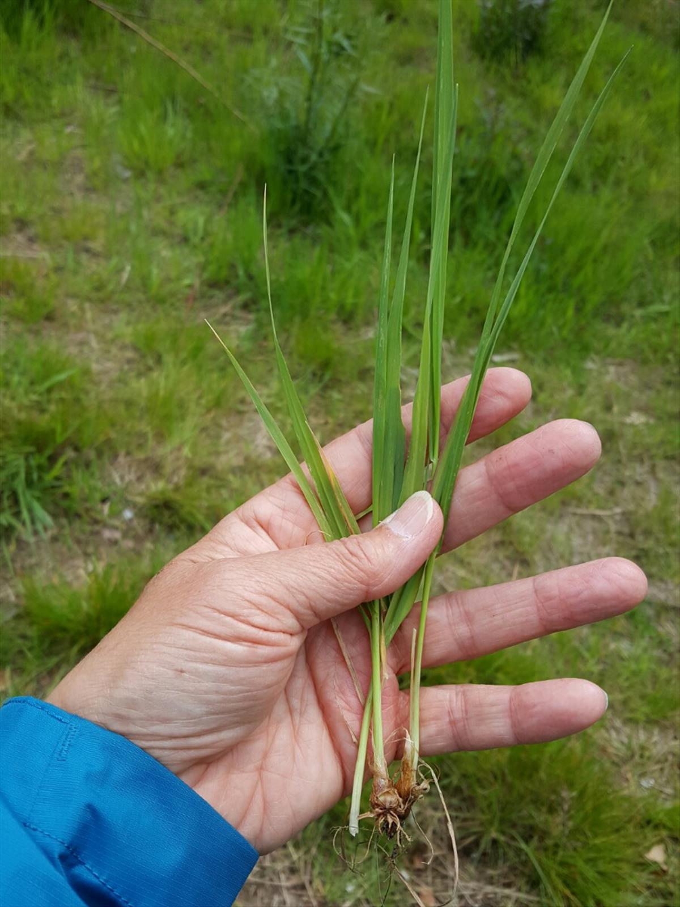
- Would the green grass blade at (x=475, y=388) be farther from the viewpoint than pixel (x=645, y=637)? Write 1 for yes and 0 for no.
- 0
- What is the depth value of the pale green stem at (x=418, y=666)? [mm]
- 314 millimeters
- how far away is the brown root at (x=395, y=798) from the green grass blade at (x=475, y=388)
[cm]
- 12.4 centimeters
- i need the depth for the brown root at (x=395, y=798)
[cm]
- 29.8 centimeters
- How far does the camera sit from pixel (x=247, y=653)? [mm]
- 290 millimeters
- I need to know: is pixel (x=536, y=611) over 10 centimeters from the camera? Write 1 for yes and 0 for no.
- 1
